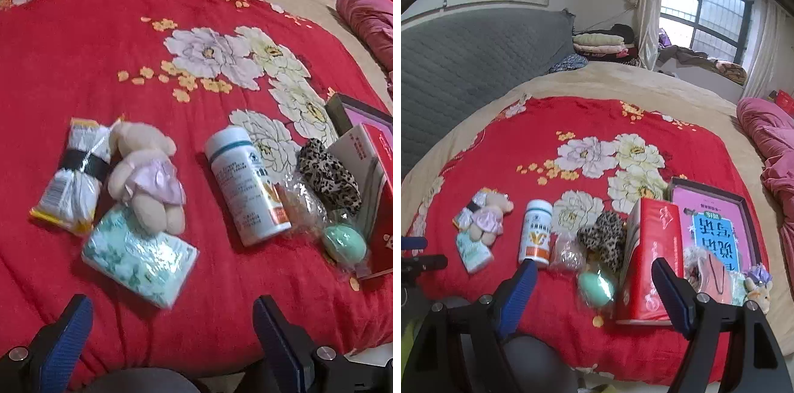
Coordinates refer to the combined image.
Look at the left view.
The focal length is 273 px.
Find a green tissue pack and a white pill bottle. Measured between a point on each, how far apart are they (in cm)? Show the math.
Green tissue pack: at (138, 256), depth ≈ 19.3 cm
White pill bottle: at (246, 185), depth ≈ 23.3 cm
Offset across the image ≈ 10.6 cm
Depth offset = 23.3 - 19.3 = 4.0 cm
Total distance = √(offset across the image² + depth offset²) = √(10.6² + 4.0²) = 11.3 cm
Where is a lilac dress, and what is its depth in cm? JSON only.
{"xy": [145, 178], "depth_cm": 19.3}
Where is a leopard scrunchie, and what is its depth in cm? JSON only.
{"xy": [327, 178], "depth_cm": 26.4}
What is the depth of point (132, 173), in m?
0.195
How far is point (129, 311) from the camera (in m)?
0.208
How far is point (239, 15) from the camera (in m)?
0.436
